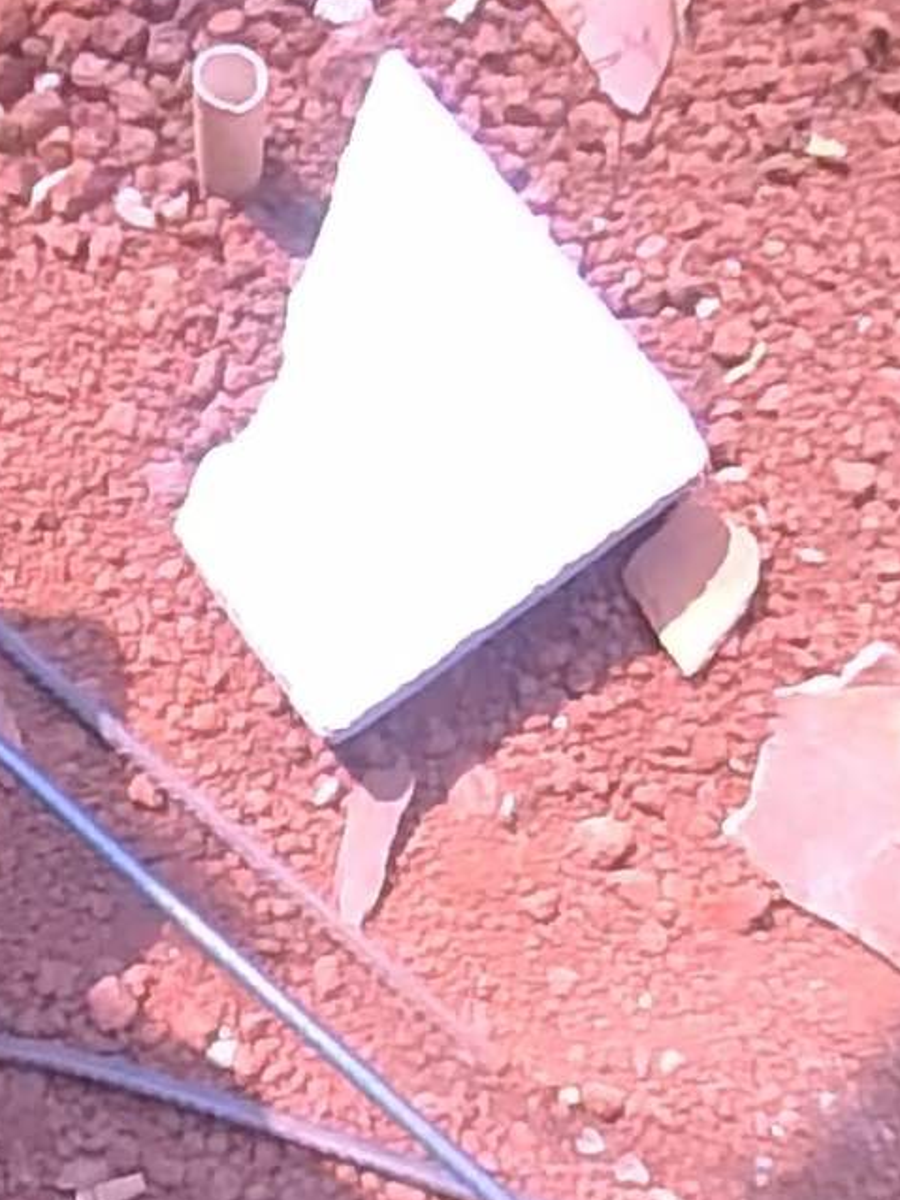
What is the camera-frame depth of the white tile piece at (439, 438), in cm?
56.4
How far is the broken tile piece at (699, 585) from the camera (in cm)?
61.3
